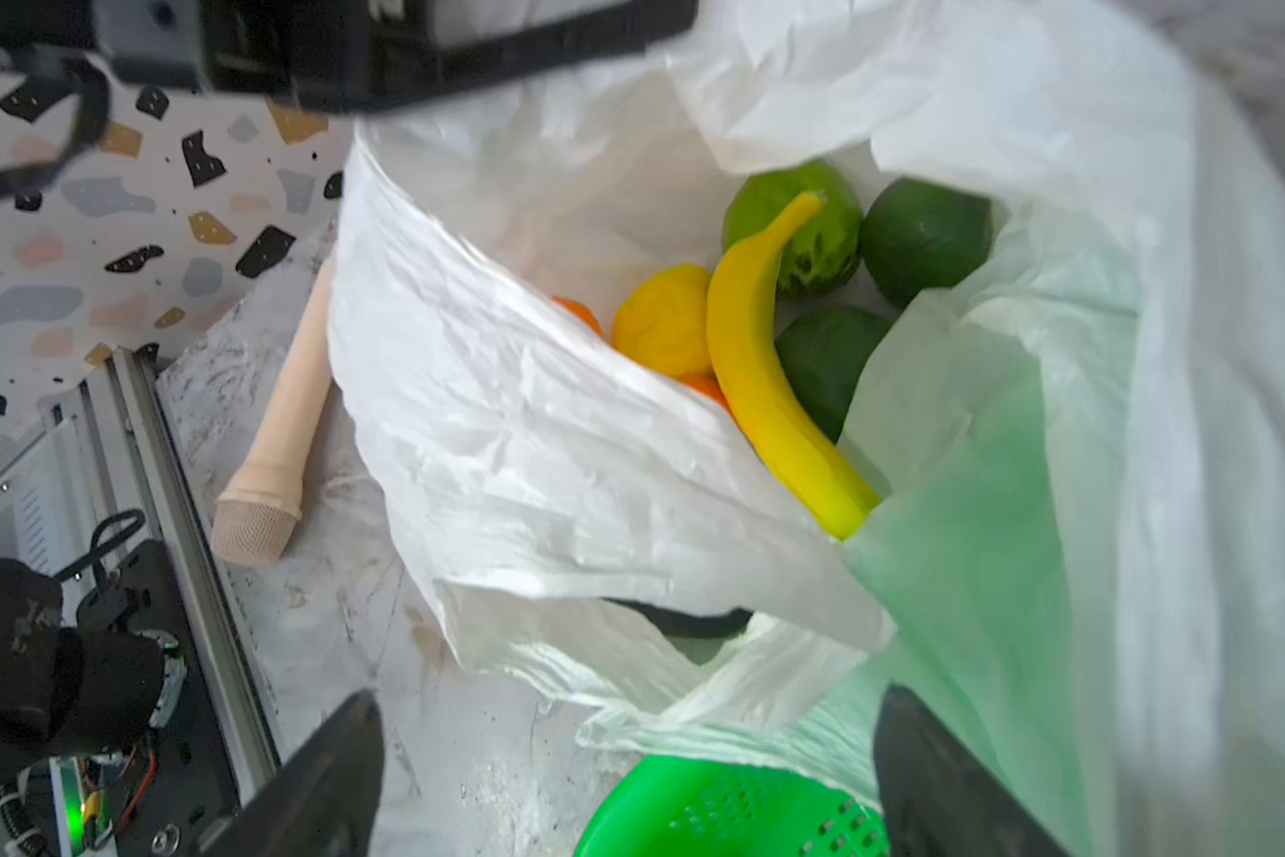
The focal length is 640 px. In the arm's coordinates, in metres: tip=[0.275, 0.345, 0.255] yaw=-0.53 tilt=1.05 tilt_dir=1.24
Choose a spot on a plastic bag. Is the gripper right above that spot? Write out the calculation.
Plastic bag: at (520, 433)
Where the gripper would land: (743, 746)
Gap right in the image ≈ -0.026 m
Gap up in the image ≈ 0.053 m
Image right, in the arm's axes = (cos(yaw), sin(yaw)) = (cos(-0.53), sin(-0.53)) = (0.863, -0.506)
Image up, in the arm's axes = (-sin(yaw), cos(yaw)) = (0.506, 0.863)
Move = gap right × image right + gap up × image up = -0.026 × (0.863, -0.506) + 0.053 × (0.506, 0.863) = (0.004, 0.059) m
Target = tip + move = (0.275, 0.345) + (0.004, 0.059) = (0.279, 0.404) m
Distance to move = √(0.004² + 0.059²) = 0.059 m
Lined up (within 0.02 m)? 0.059 ≥ 0.02, so no
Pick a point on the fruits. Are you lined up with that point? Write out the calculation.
Fruits: at (759, 345)
Where the gripper would land: (743, 746)
Gap right in the image ≈ 0.013 m
Gap up in the image ≈ 0.154 m
Image right, in the arm's axes = (cos(yaw), sin(yaw)) = (cos(-0.53), sin(-0.53)) = (0.863, -0.506)
Image up, in the arm's axes = (-sin(yaw), cos(yaw)) = (0.506, 0.863)
Move = gap right × image right + gap up × image up = 0.013 × (0.863, -0.506) + 0.154 × (0.506, 0.863) = (0.089, 0.126) m
Target = tip + move = (0.275, 0.345) + (0.089, 0.126) = (0.364, 0.471) m
Distance to move = √(0.089² + 0.126²) = 0.154 m
Lined up (within 0.02 m)? 0.154 ≥ 0.02, so no
